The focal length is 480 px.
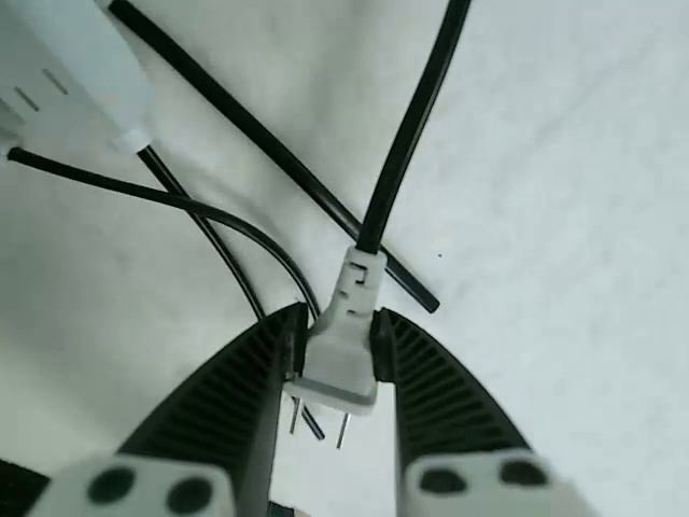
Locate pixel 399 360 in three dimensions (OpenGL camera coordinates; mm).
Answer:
(10, -23, -109)

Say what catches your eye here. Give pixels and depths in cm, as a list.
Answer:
- white block (64, 65): 11.2 cm
- white plug (343, 360): 12.1 cm
- white bench (561, 163): 14.4 cm

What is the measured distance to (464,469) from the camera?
0.08 m

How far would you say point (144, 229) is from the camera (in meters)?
0.16

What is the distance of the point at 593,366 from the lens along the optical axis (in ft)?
0.61

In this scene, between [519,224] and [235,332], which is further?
[235,332]

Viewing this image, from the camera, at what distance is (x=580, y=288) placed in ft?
0.55

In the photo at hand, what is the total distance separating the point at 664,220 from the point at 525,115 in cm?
5.8

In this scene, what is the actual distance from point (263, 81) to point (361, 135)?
0.102ft

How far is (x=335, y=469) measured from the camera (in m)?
0.23

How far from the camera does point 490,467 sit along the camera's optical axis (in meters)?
0.08

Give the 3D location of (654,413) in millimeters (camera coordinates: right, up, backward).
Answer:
(120, -62, -196)

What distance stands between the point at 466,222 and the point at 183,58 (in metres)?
0.10

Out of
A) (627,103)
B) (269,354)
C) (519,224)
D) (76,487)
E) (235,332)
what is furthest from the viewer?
(235,332)

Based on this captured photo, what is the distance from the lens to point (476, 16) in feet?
0.41

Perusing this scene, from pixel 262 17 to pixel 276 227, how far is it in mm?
62

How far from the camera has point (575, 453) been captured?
0.694 feet

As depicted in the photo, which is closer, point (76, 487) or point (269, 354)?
point (76, 487)
